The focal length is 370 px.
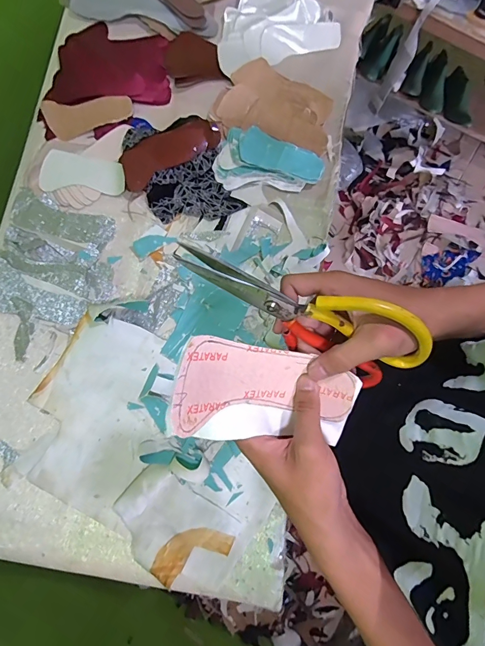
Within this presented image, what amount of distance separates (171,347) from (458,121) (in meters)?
1.34

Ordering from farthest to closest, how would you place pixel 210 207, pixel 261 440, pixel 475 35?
pixel 475 35, pixel 210 207, pixel 261 440

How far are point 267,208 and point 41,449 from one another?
587mm

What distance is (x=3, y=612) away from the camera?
0.76 metres

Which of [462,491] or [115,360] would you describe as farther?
[115,360]

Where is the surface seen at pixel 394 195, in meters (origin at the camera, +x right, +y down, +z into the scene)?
(0.629, -0.528, 1.528)

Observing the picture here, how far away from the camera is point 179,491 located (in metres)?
0.62

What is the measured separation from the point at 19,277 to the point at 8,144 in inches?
38.34

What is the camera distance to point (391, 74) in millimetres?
1152

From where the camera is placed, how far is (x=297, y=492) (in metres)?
0.27

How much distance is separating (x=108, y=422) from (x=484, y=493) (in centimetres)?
56.5

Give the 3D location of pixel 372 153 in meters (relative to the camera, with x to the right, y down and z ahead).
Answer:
(0.554, -0.721, 1.573)

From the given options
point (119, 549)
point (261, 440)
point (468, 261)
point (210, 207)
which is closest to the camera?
point (261, 440)

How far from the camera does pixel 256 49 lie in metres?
0.74

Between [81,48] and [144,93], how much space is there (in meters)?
0.14

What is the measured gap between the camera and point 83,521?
1.990ft

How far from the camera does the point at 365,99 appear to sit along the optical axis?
5.240ft

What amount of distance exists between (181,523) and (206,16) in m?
0.95

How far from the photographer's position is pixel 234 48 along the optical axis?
28.97 inches

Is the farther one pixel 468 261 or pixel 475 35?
pixel 468 261

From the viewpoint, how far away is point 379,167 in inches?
60.47

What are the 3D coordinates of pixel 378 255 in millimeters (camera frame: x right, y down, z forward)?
(552, -272, 1496)

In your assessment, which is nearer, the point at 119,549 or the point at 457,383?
the point at 457,383
